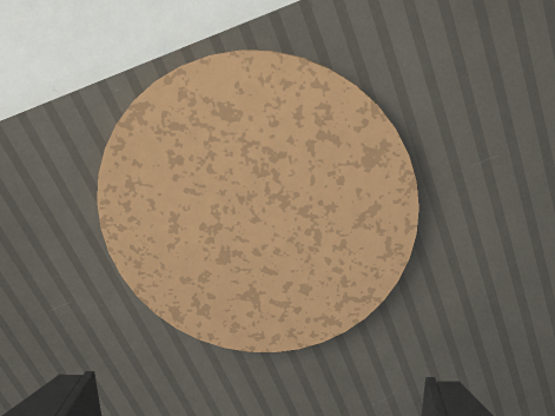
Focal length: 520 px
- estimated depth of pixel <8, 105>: 17 cm.
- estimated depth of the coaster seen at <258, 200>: 17 cm.
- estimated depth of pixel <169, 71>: 16 cm.
